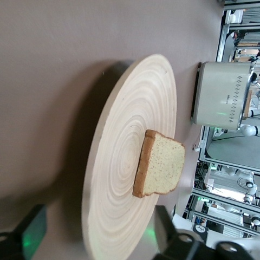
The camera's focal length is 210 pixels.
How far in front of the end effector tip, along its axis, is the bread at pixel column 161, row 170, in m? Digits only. 0.215
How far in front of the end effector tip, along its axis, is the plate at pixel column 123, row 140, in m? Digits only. 0.125
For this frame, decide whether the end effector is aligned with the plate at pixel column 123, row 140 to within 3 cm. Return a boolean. false
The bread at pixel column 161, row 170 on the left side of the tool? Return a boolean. false
